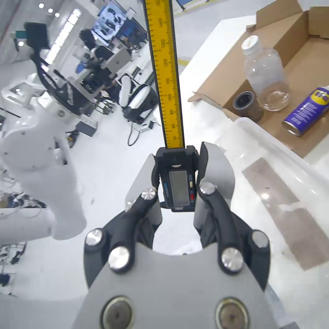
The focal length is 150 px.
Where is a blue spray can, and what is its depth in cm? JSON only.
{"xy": [309, 108], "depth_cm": 27.1}
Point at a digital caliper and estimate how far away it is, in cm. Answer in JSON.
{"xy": [162, 77], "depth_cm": 9.9}
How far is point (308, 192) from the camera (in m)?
0.26
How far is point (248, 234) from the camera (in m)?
0.07
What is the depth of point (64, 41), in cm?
469.2
